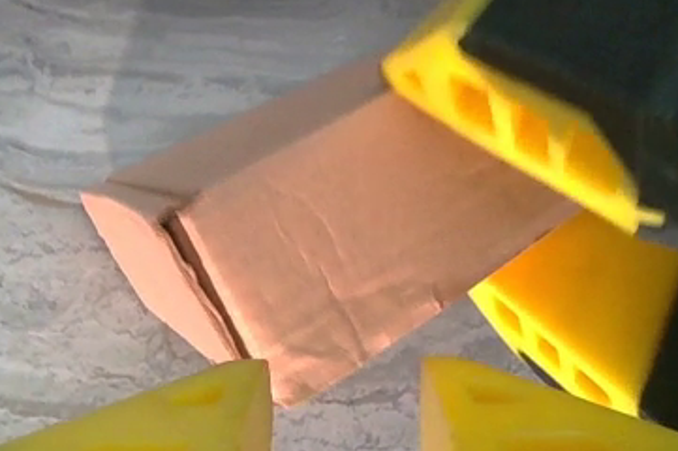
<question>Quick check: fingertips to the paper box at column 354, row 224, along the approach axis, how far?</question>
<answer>4.2 centimetres</answer>
